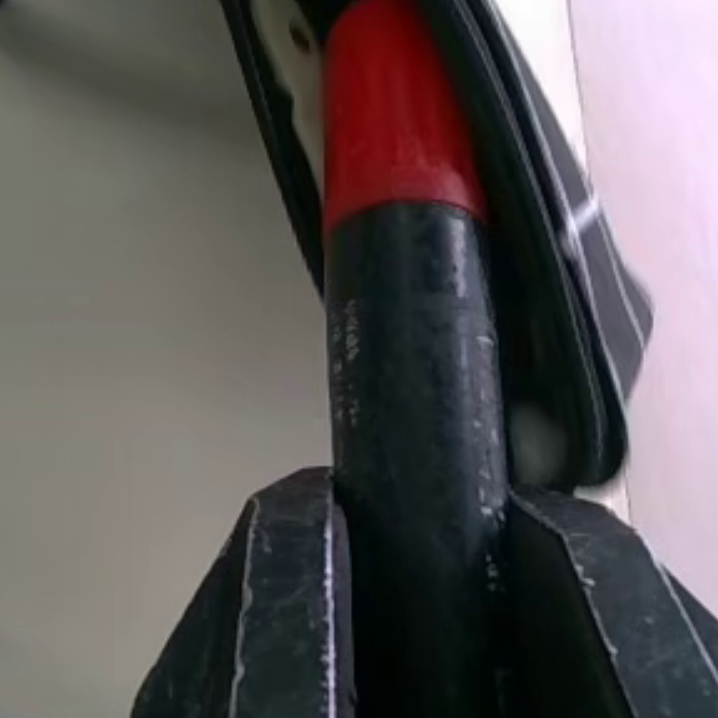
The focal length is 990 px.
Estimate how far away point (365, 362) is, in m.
0.09
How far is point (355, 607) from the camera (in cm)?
8.2
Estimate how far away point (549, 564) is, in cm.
7.7
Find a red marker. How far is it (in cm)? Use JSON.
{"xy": [400, 125], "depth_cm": 10.6}
